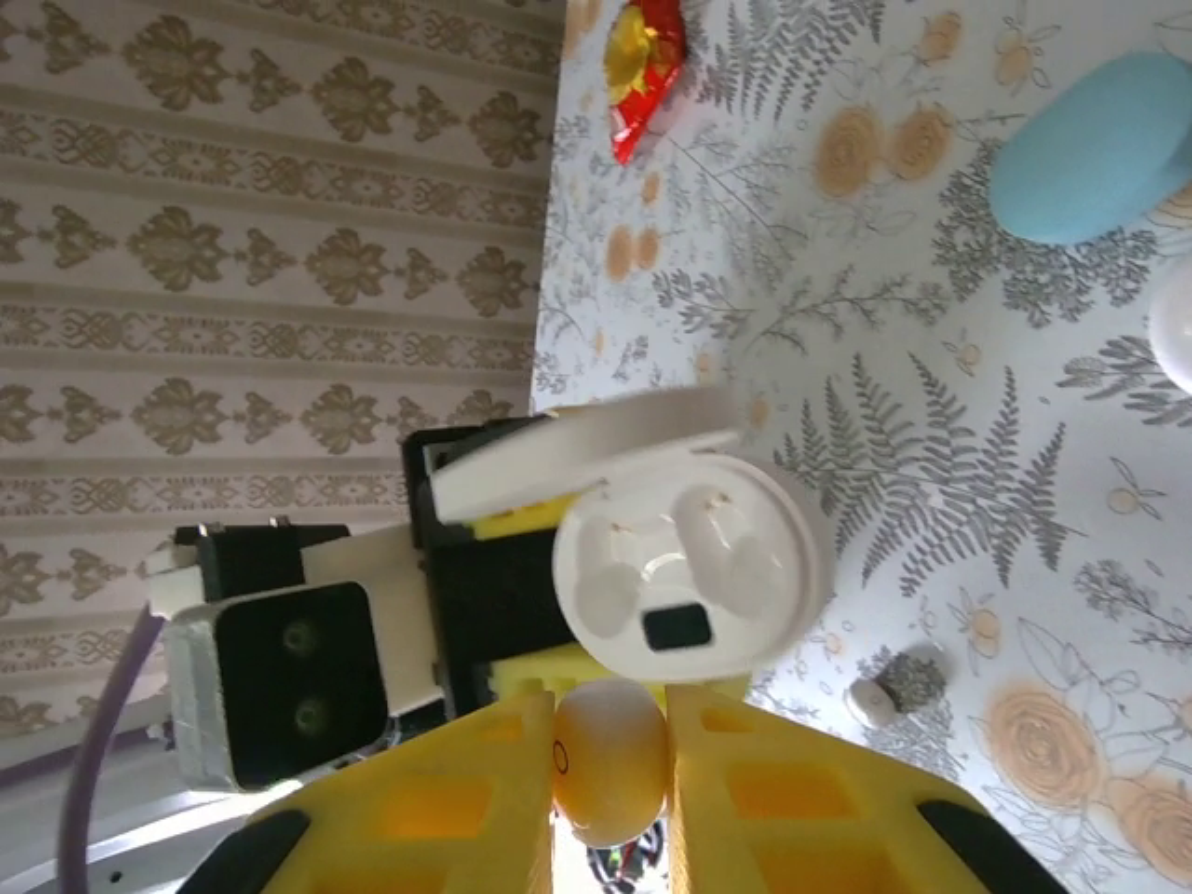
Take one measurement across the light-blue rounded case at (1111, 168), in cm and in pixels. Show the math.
Real span ≈ 4.4 cm
Edge pixels: (1060, 94), (1143, 214)
Span in the image = √((1143 − 1060)² + (214 − 94)²) = 146 px
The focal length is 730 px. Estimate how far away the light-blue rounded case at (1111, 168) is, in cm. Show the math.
Distance = focal length × real span / span in the image = 730 × 4.4 / 146 = 22.0 cm
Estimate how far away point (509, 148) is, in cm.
69.1
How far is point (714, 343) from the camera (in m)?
0.418
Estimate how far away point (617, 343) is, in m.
0.522
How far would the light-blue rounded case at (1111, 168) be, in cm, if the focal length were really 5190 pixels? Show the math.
Distance = focal length × real span / span in the image = 5190 × 4.4 / 146 = 156.4 cm
